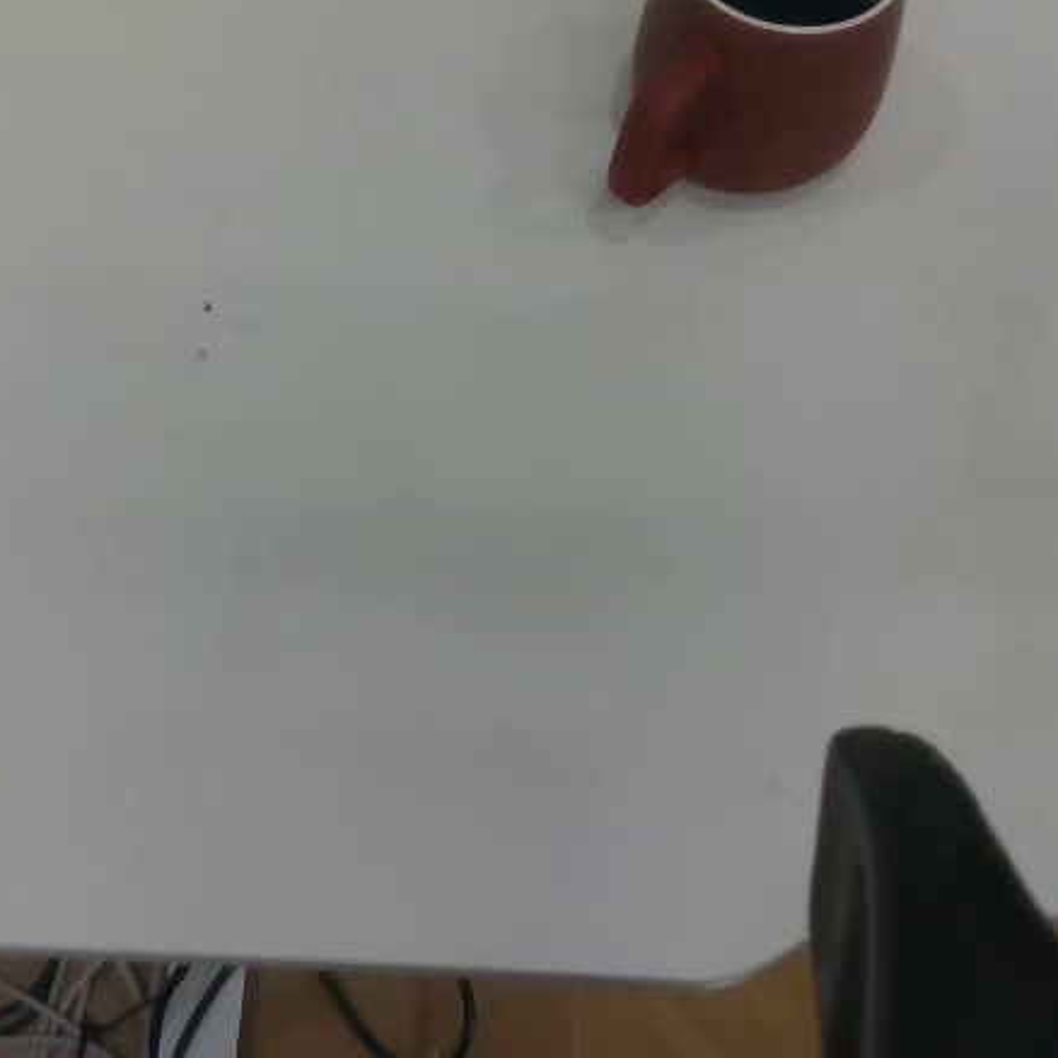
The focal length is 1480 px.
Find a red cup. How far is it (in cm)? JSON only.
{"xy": [769, 51], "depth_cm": 49.3}
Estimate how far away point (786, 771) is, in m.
0.465
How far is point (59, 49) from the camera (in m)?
0.591
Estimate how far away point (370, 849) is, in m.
0.455
